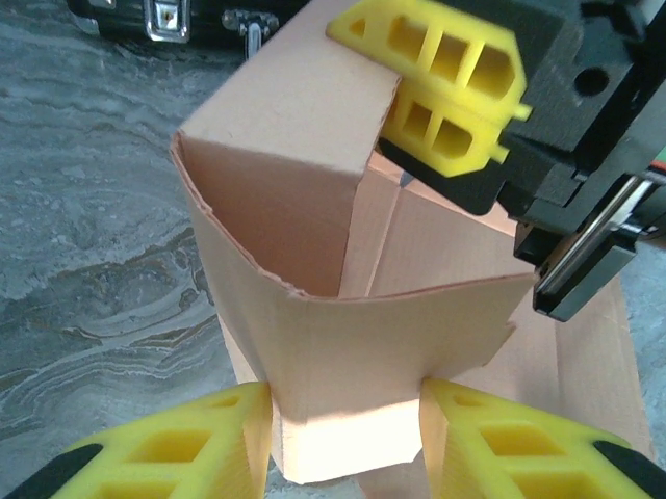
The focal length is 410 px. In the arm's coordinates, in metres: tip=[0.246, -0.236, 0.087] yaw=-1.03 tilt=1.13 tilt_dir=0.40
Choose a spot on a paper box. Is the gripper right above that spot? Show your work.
Paper box: pixel (343, 312)
Where the gripper would land: (343, 403)
Error right in the image ~ -0.011 m
Error up in the image ~ 0.003 m
Image right, in the arm's axes = (cos(yaw), sin(yaw)) = (cos(-1.03), sin(-1.03)) = (0.515, -0.857)
Image up, in the arm's axes = (-sin(yaw), cos(yaw)) = (0.857, 0.515)
Move = error right * image right + error up * image up = -0.011 * (0.515, -0.857) + 0.003 * (0.857, 0.515) = (-0.003, 0.011) m
New position = tip + move = (0.246, -0.236) + (-0.003, 0.011) = (0.243, -0.225) m
Length of the move = sqrt((-0.003)**2 + 0.011**2) = 0.011 m
Lined up (within 0.02 m)? 0.011 < 0.02, so yes
